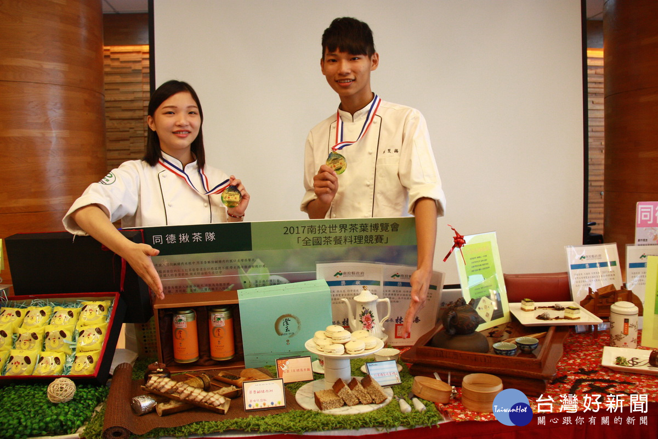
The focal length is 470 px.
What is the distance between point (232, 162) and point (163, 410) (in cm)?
262

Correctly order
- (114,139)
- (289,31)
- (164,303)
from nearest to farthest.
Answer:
(164,303)
(289,31)
(114,139)

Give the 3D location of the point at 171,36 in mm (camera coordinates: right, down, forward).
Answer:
(-1124, -1304, 3348)

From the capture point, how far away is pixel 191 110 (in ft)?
6.05

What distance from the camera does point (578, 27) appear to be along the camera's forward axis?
365cm

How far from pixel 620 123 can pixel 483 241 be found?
329 cm

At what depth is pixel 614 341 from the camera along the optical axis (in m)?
1.42

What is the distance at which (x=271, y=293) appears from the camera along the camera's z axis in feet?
4.42

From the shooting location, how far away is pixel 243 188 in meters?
1.79

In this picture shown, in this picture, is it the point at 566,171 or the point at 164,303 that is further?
the point at 566,171

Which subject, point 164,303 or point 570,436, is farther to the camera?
point 164,303

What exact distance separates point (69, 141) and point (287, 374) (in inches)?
126

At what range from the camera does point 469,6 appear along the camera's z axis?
355 cm

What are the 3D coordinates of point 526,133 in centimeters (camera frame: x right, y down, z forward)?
(154, -67, 367)

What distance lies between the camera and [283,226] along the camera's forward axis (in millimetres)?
1441

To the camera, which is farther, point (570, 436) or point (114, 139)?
point (114, 139)

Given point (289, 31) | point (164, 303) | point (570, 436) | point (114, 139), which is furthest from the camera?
point (114, 139)

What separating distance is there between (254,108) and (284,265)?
7.48ft

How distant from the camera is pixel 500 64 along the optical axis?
360 centimetres

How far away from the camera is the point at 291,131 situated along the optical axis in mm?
3539

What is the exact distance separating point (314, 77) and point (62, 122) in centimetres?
196

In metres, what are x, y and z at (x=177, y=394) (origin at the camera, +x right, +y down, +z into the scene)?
(-0.36, 0.42, 1.12)

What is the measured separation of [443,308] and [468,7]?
283 cm
